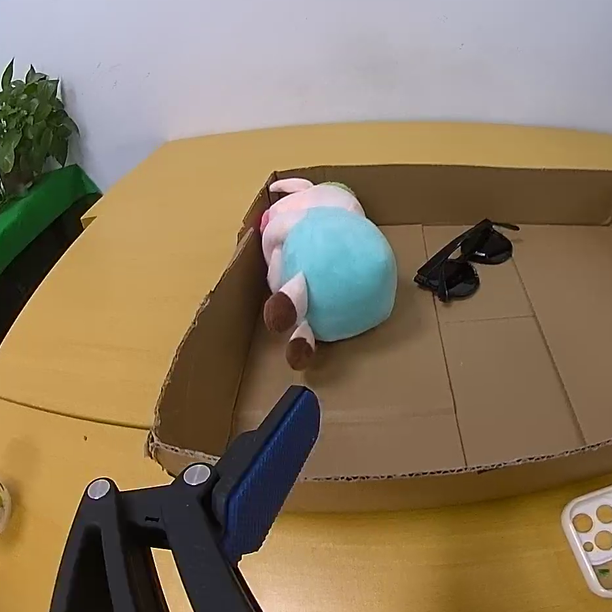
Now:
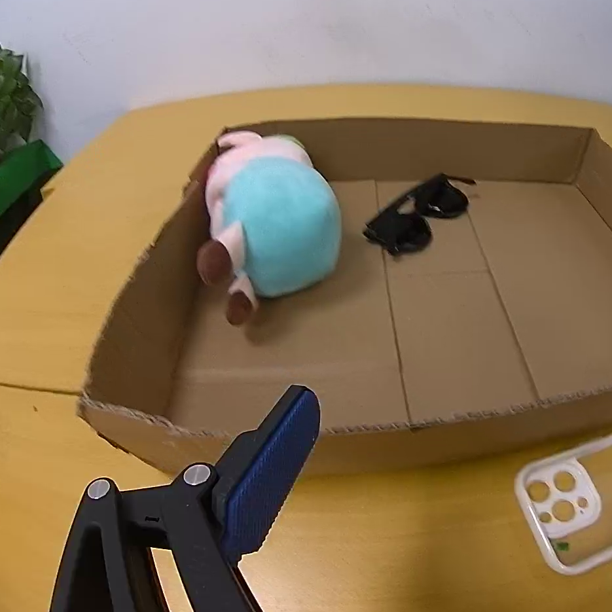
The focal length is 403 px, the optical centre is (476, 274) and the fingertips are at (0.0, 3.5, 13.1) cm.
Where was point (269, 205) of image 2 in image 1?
[330, 258]
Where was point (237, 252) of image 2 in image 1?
[300, 303]
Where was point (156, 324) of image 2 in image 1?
[218, 367]
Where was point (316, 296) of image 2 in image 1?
[372, 341]
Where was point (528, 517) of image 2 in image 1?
[573, 547]
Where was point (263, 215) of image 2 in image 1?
[324, 268]
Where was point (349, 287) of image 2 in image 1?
[403, 332]
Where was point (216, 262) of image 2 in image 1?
[281, 312]
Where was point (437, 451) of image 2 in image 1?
[495, 489]
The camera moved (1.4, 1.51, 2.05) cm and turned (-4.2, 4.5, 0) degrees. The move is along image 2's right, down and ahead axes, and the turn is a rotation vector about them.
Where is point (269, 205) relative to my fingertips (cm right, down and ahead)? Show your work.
Match in image 1: (330, 258)
Lens distortion: too large to triangulate
Depth ≈ 24.1 cm
Right of the camera ≈ -13.8 cm
Down from the camera ≈ -4.6 cm
From the fingertips = (right, down, depth) - fingertips = (-13.8, -4.6, 24.1) - (0.0, 3.5, 13.1) = (-13.8, -8.1, 11.0) cm
Is that point where the fingertips would close? no
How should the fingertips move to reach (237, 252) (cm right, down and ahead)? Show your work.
Match in image 1: (300, 303)
Lens distortion: too large to triangulate
Depth ≈ 22.6 cm
Right of the camera ≈ -15.3 cm
Down from the camera ≈ -1.4 cm
From the fingertips = (right, down, depth) - fingertips = (-15.3, -1.4, 22.6) - (0.0, 3.5, 13.1) = (-15.3, -4.9, 9.5) cm
Is that point where the fingertips would close? no
